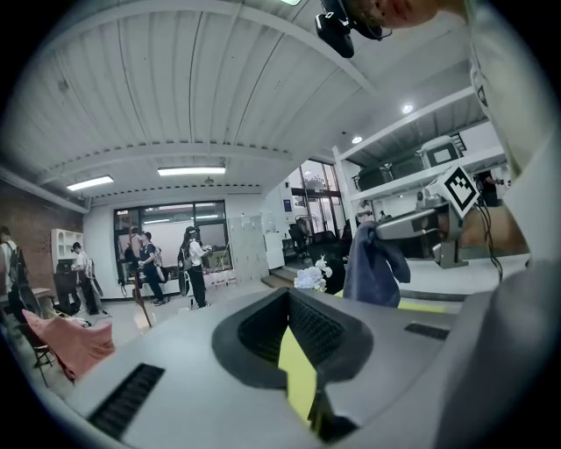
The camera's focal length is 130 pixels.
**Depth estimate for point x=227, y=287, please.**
~321.6 cm

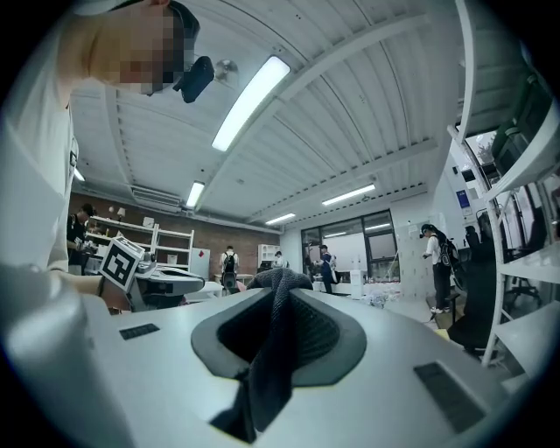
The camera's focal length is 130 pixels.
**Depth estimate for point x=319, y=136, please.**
~171.8 cm

